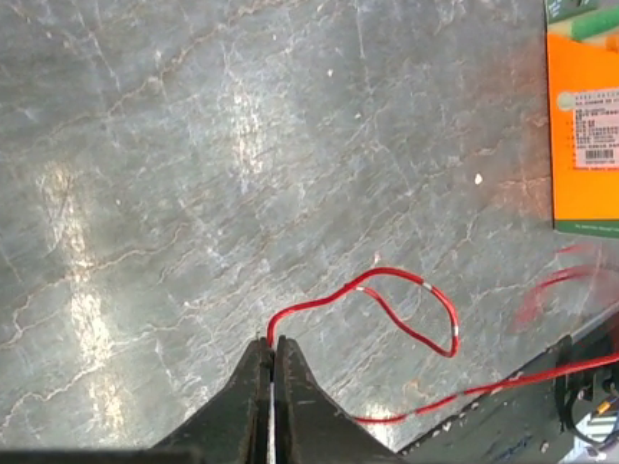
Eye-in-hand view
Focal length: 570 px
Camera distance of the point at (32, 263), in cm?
About 18.2 cm.

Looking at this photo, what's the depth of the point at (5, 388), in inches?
7.1 in, roughly.

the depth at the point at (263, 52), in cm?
The camera is 23.6 cm from the point at (263, 52).

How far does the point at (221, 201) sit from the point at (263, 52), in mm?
Approximately 64 mm.

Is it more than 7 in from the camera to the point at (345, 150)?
yes

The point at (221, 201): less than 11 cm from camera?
no

